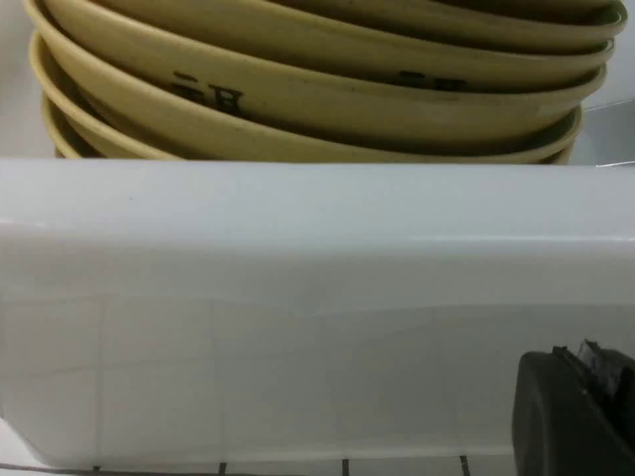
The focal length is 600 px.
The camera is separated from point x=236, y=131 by 16 centimetres.
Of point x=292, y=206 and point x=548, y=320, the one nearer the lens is point x=292, y=206.
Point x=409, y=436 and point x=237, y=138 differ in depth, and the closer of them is point x=237, y=138.
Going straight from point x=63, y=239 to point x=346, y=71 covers 8 centimetres.
